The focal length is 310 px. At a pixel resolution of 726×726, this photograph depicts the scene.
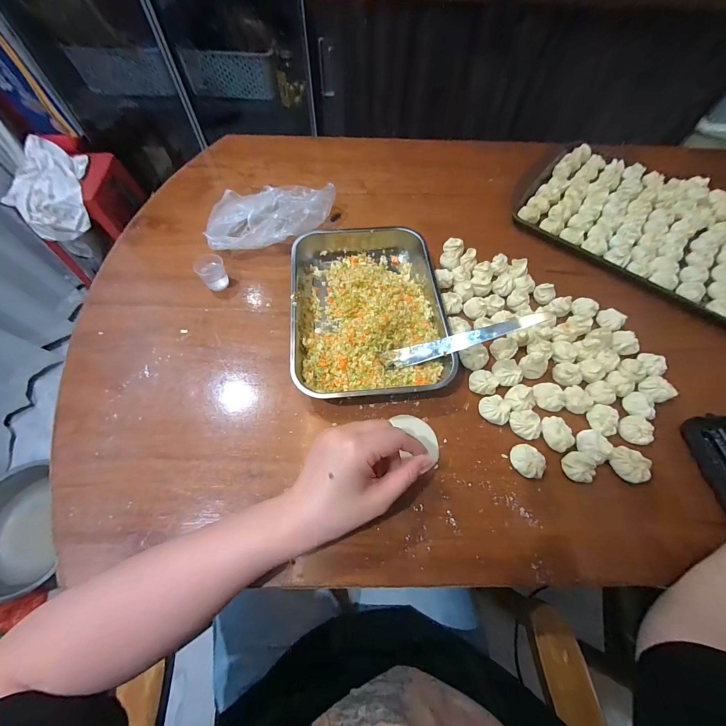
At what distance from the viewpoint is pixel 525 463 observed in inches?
12.59

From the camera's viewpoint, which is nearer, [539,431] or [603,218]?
[539,431]

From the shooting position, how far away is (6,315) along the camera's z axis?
1187mm

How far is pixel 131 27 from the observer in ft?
3.943

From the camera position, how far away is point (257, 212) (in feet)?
1.519

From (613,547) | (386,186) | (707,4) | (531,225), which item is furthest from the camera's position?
(707,4)

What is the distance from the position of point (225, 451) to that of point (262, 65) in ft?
4.604

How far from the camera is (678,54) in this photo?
114.5cm

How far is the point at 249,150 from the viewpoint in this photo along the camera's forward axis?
1.989ft

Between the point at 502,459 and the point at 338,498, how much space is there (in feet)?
0.638

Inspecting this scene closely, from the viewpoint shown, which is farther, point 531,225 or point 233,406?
point 531,225

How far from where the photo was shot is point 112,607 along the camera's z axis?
0.232 meters

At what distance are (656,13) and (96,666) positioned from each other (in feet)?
6.964

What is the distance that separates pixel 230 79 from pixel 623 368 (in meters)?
1.503

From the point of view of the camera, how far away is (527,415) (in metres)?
0.340

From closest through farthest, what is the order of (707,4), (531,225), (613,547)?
(613,547) < (531,225) < (707,4)

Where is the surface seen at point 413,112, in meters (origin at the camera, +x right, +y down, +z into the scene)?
(0.200, -0.996, 1.220)

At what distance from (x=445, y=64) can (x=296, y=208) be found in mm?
1141

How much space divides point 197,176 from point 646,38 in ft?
5.738

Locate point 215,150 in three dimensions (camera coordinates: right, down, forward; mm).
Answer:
(-288, -416, 600)

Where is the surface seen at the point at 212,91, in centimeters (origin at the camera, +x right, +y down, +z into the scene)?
(-55.3, -100.1, 113.1)

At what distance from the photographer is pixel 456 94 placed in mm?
1191

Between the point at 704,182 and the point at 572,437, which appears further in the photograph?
the point at 704,182
